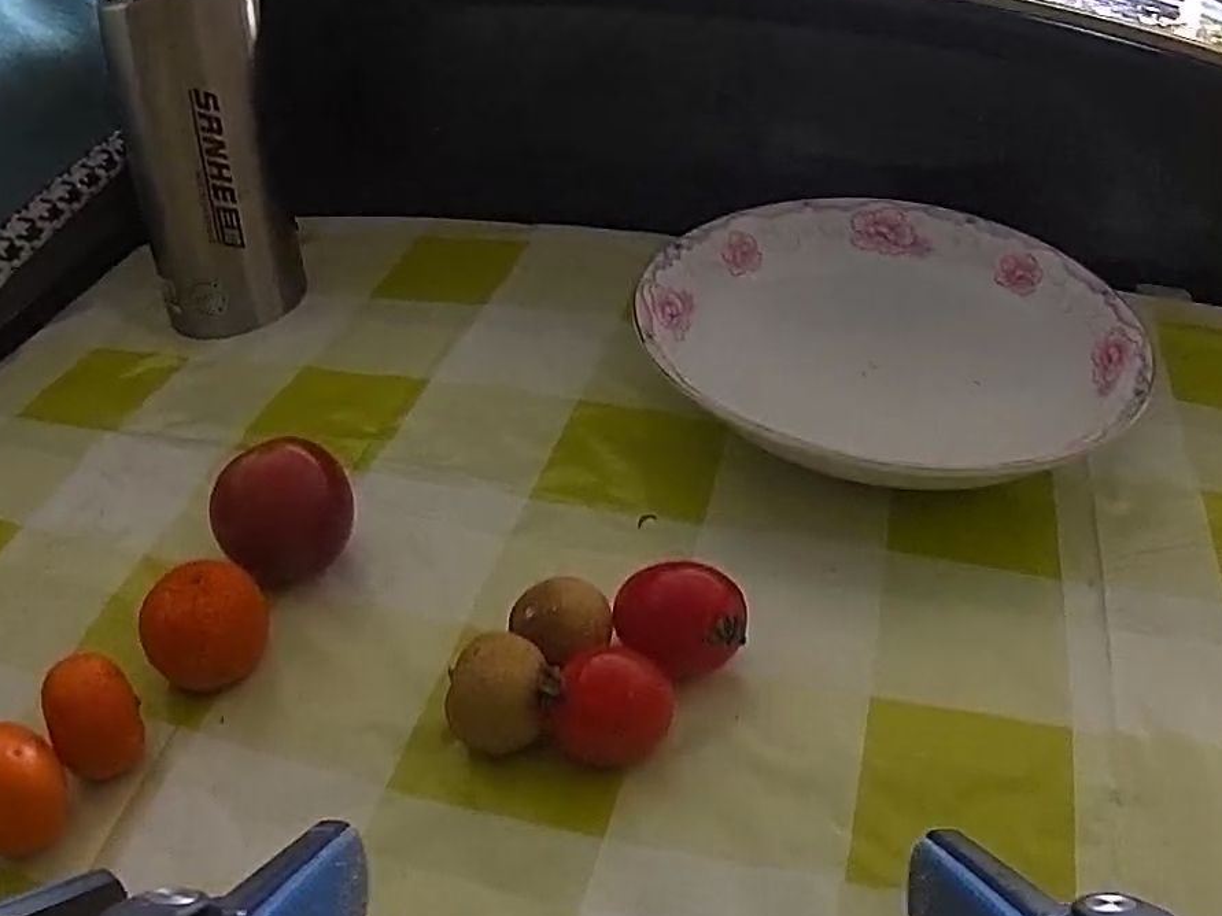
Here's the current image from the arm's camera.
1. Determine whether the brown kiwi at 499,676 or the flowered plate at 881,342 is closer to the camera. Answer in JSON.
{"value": "brown kiwi"}
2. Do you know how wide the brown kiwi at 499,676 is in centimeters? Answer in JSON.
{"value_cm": 2.5}
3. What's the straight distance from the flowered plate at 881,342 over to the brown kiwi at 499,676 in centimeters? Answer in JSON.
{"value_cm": 21.3}
